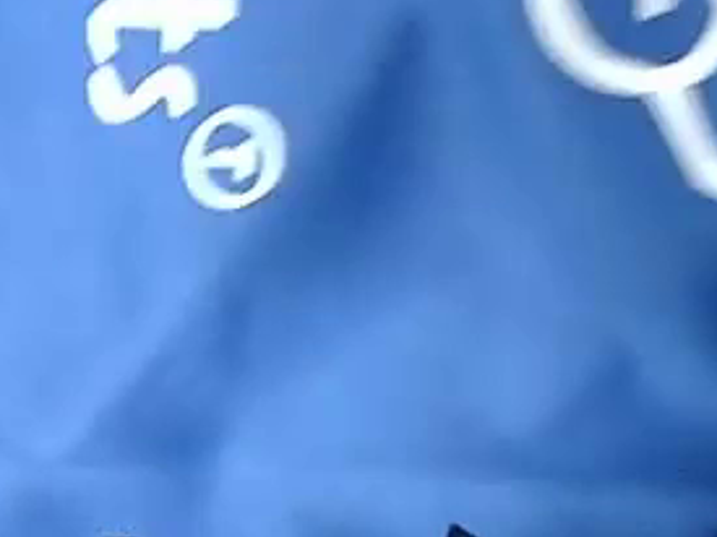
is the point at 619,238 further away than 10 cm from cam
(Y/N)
Y
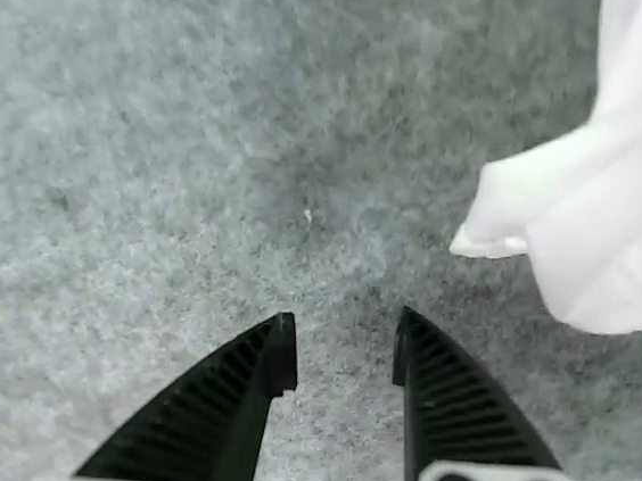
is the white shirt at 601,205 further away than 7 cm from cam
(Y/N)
Y
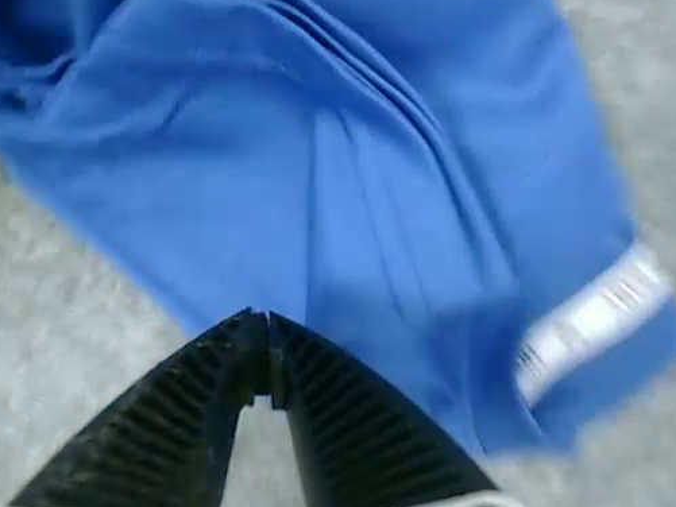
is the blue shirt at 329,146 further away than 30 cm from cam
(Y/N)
N
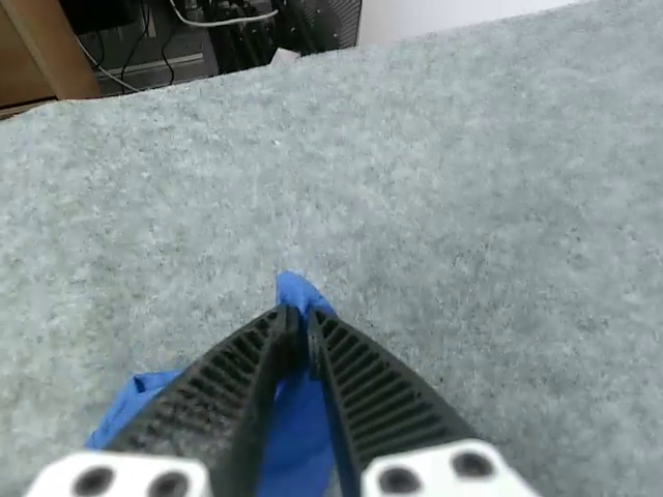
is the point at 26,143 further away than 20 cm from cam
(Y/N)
Y
